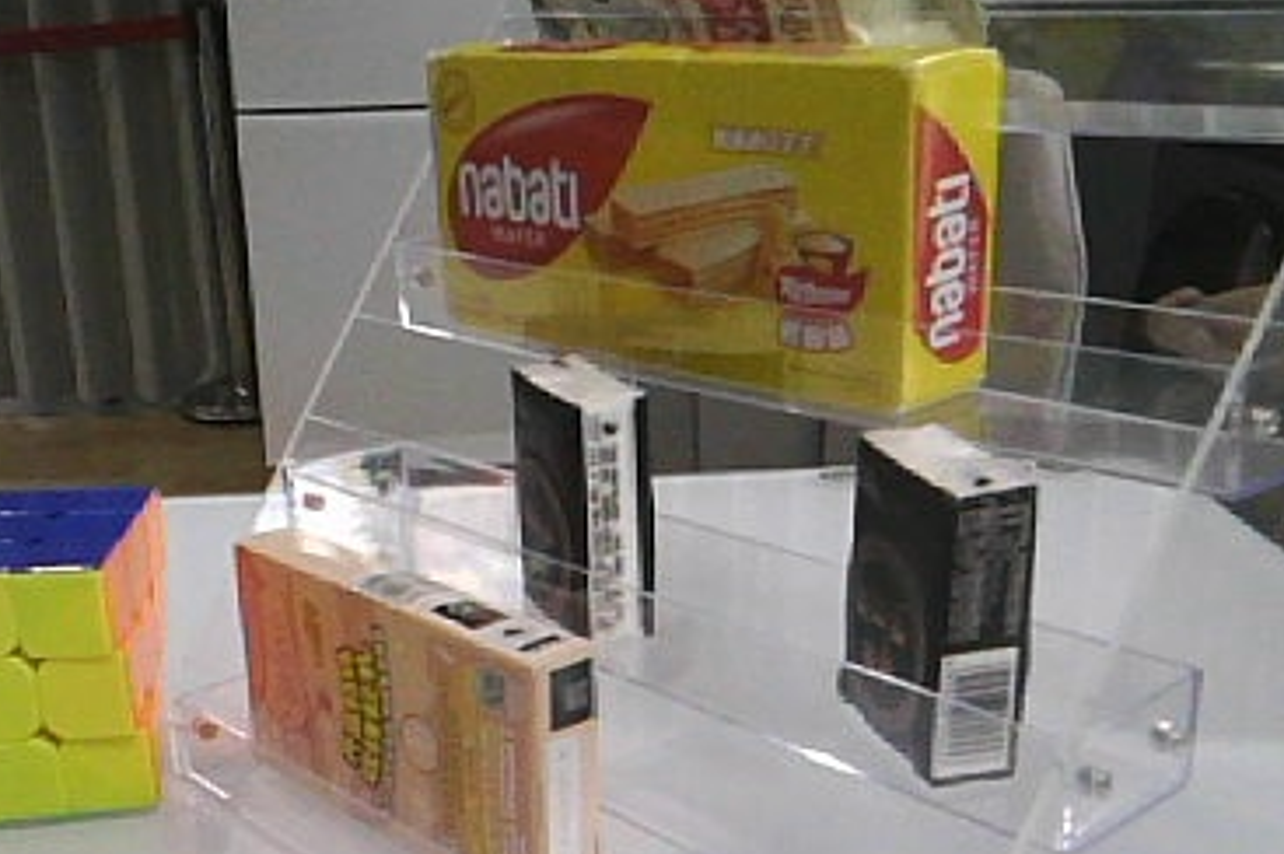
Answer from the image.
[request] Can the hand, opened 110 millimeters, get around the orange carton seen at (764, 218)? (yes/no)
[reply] Yes
